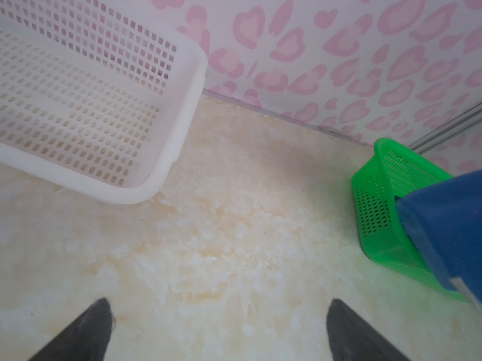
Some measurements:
<question>To move the white basket located at column 47, row 80 farther from the frame's centre, would a right or left pan of the camera help?
A) right
B) left</question>
<answer>A)</answer>
<question>A person stands in front of the camera, facing it. Which of their hands, left or right, is farther from the blue towel located at column 475, row 221?
A) left
B) right</question>
<answer>B)</answer>
